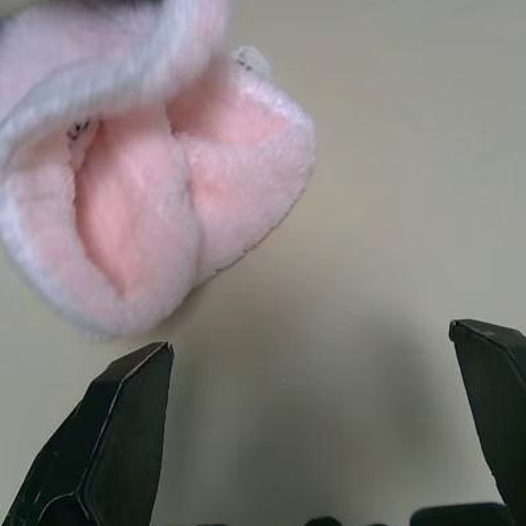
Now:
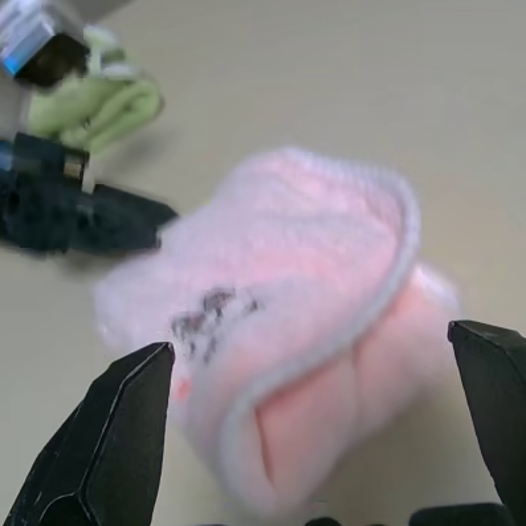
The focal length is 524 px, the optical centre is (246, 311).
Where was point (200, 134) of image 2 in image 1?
out of view
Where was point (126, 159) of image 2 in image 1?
out of view
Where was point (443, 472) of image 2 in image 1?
[310, 308]
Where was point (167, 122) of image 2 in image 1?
out of view
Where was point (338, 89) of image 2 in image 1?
out of view
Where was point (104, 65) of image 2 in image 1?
out of view
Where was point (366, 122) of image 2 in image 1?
out of view
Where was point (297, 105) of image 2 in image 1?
out of view
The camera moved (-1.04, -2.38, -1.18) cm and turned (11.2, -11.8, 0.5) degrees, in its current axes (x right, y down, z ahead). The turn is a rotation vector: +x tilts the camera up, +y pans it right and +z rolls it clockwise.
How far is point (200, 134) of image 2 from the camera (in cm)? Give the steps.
Match in image 1: out of view, so can't triangulate
Depth ≈ 40.8 cm
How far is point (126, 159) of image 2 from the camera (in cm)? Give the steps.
Match in image 1: out of view, so can't triangulate
Depth ≈ 40.8 cm
